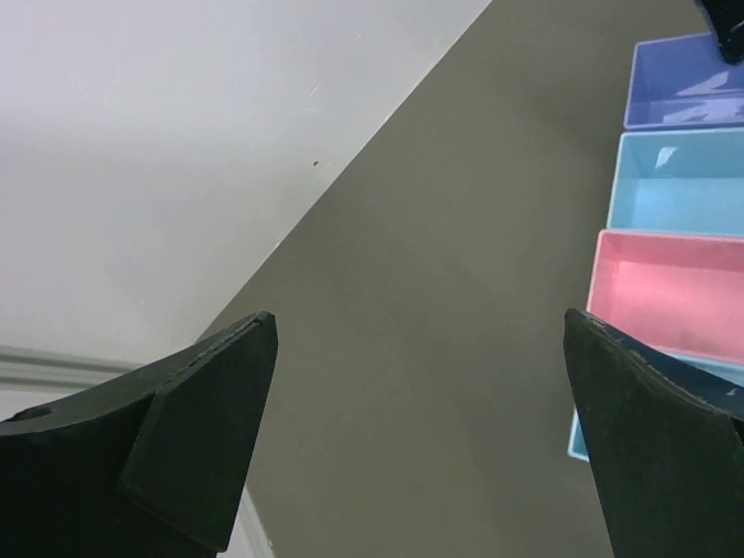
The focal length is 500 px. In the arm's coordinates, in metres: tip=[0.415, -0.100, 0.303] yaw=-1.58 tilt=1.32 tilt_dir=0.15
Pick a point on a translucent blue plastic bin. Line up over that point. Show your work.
Translucent blue plastic bin: pixel (743, 182)
Going straight down, the gripper lands at: (618, 412)
Gap right in the picture ≈ 0.114 m
Gap up in the picture ≈ 0.151 m
Picture right, in the arm's axes = (cos(yaw), sin(yaw)) = (cos(-1.58), sin(-1.58)) = (-0.009, -1.000)
Picture up, in the arm's axes = (-sin(yaw), cos(yaw)) = (1.000, -0.009)
Move = gap right * picture right + gap up * picture up = 0.114 * (-0.009, -1.000) + 0.151 * (1.000, -0.009) = (0.150, -0.115) m
Target = tip + move = (0.415, -0.100) + (0.150, -0.115) = (0.565, -0.215) m
Length of the move = sqrt(0.150^2 + (-0.115)^2) = 0.189 m
Lined up before the move (within 0.02 m)? 0.189 >= 0.02, so no
